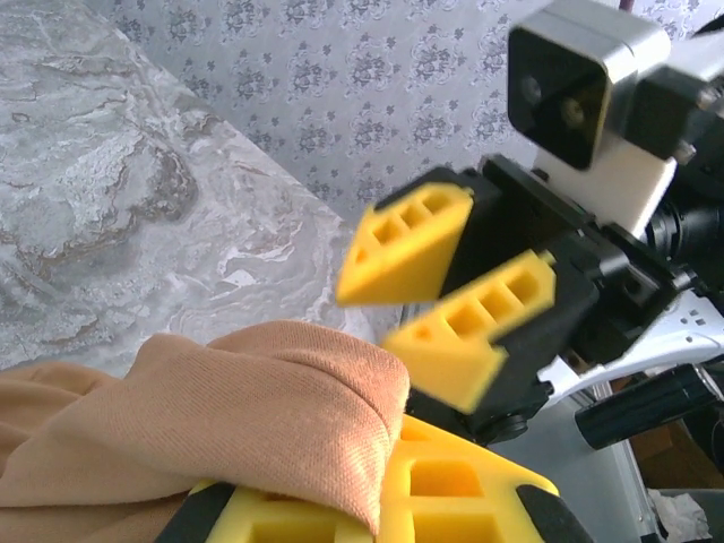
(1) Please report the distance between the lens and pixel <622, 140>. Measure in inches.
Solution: 5.7 in.
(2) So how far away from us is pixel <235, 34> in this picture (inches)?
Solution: 23.7 in.
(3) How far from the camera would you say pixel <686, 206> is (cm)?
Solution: 20.3 cm.
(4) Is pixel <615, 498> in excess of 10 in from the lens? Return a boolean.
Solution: True
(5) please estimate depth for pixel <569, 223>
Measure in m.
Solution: 0.161 m.
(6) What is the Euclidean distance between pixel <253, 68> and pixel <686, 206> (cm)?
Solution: 57.9 cm.
